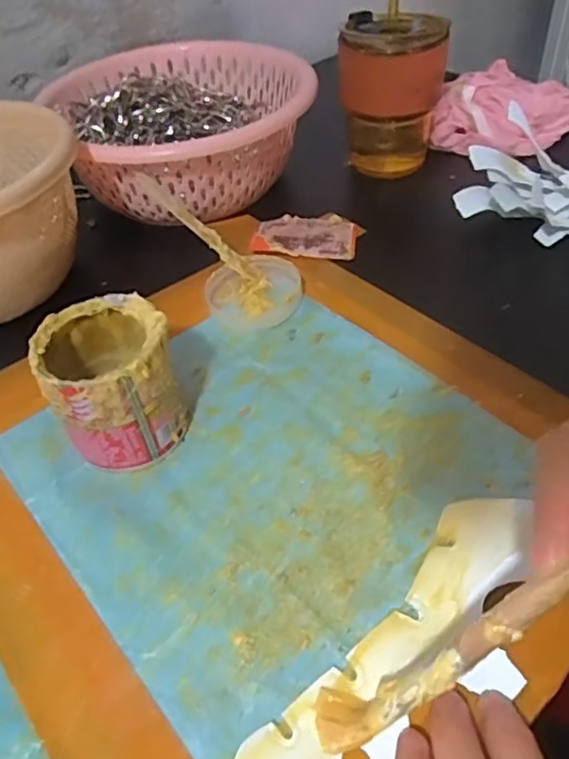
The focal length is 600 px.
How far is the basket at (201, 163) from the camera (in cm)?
52.8
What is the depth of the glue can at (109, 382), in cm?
32.5
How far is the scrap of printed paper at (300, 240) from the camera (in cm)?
47.4
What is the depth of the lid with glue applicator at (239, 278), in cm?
42.7
